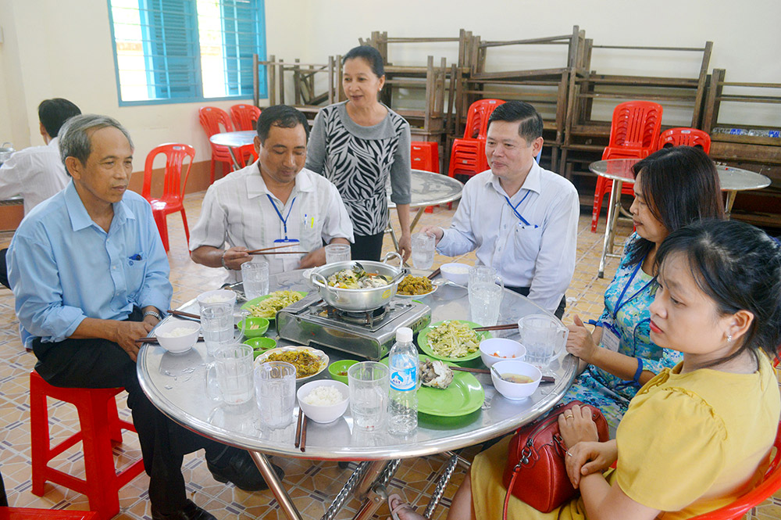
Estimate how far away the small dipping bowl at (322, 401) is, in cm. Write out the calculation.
Edges: (297, 400), (349, 400)
Real size ≈ 12.5 cm
Size in pixels = 349 − 297 = 52 px
Focal length ≈ 540 px
Distance = focal length × real size ÷ size in pixels = 540 × 12.5 ÷ 52 = 129.8 cm
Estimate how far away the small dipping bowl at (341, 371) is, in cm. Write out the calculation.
Edges: (355, 360), (343, 383)
Real size ≈ 7.1 cm
Size in pixels = √((355 − 343)² + (383 − 360)²) = 26 px
Distance = focal length × real size ÷ size in pixels = 540 × 7.1 ÷ 26 = 147.5 cm
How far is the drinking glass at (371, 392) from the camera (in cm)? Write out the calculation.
Edges: (368, 361), (368, 431)
Real size ≈ 16.8 cm
Size in pixels = 431 − 361 = 70 px
Distance = focal length × real size ÷ size in pixels = 540 × 16.8 ÷ 70 = 129.6 cm
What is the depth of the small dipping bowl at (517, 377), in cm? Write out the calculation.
Edges: (491, 379), (541, 379)
Real size ≈ 13.3 cm
Size in pixels = 541 − 491 = 50 px
Distance = focal length × real size ÷ size in pixels = 540 × 13.3 ÷ 50 = 143.6 cm
